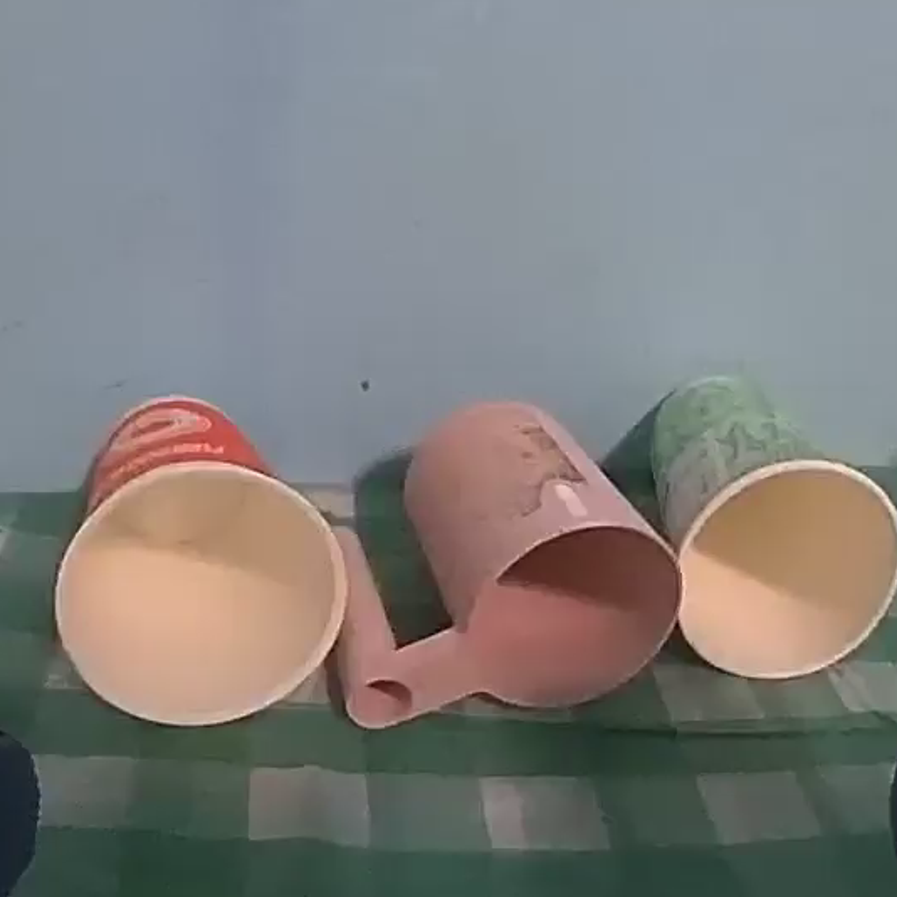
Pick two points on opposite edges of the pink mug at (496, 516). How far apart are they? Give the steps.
Physical span ≈ 11.0 cm
Endpoints: (483, 403), (518, 704)
Span in the image = sqrt((518 - 483)^2 + (704 - 403)^2) = 303 px
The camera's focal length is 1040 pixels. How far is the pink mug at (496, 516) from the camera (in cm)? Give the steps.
Depth = focal length * physical span / span in the image = 1040 * 11.0 / 303 = 37.8 cm
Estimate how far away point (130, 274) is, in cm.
39.1
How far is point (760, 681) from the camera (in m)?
0.366
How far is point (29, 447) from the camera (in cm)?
41.2
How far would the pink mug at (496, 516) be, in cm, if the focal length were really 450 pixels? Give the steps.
Depth = focal length * physical span / span in the image = 450 * 11.0 / 303 = 16.3 cm
